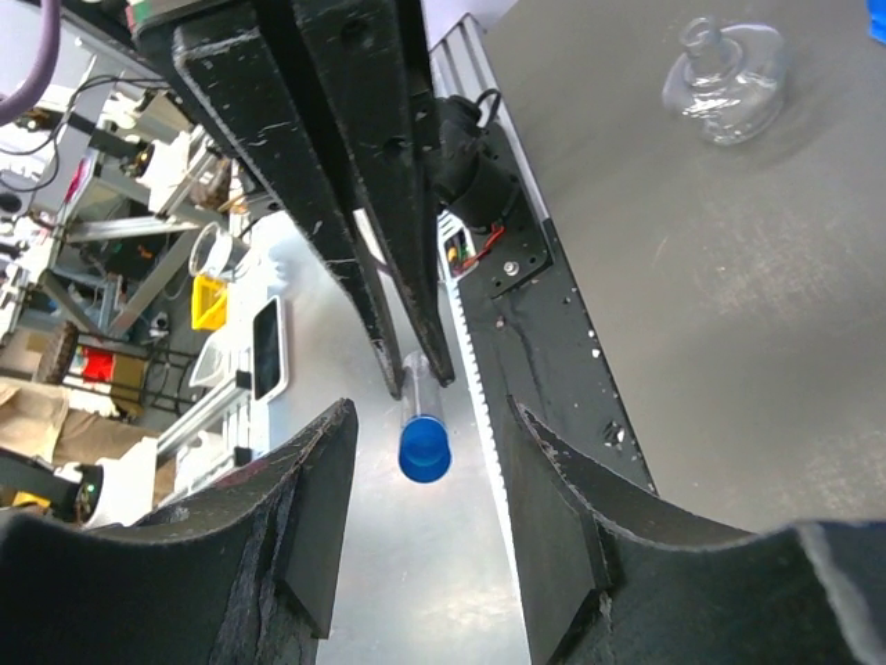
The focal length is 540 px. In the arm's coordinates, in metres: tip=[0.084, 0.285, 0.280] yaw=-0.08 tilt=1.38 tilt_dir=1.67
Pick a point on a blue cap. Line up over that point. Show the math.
Blue cap: at (425, 457)
Spot straight below the gripper: (429, 410)
Gap right in the picture: about 0.006 m
Gap up in the picture: about -0.016 m
Picture right, in the arm's axes = (cos(yaw), sin(yaw)) = (cos(-0.08), sin(-0.08)) = (0.997, -0.080)
Picture up, in the arm's axes = (-sin(yaw), cos(yaw)) = (0.080, 0.997)
Move = gap right * picture right + gap up * picture up = 0.006 * (0.997, -0.080) + (-0.016) * (0.080, 0.997) = (0.005, -0.016) m
New position = tip + move = (0.084, 0.285) + (0.005, -0.016) = (0.089, 0.269) m
Distance to move = sqrt(0.005^2 + (-0.016)^2) = 0.017 m
Lined up before the move (within 0.02 m)? 0.017 < 0.02, so yes
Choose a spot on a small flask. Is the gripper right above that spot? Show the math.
Small flask: at (724, 83)
Spot straight below the gripper: (429, 410)
Gap right in the picture: about 0.071 m
Gap up in the picture: about 0.258 m
Picture right, in the arm's axes = (cos(yaw), sin(yaw)) = (cos(-0.08), sin(-0.08)) = (0.997, -0.080)
Picture up, in the arm's axes = (-sin(yaw), cos(yaw)) = (0.080, 0.997)
Move = gap right * picture right + gap up * picture up = 0.071 * (0.997, -0.080) + 0.258 * (0.080, 0.997) = (0.091, 0.252) m
New position = tip + move = (0.084, 0.285) + (0.091, 0.252) = (0.175, 0.537) m
Distance to move = sqrt(0.091^2 + 0.252^2) = 0.268 m
Lined up (within 0.02 m)? 0.268 >= 0.02, so no
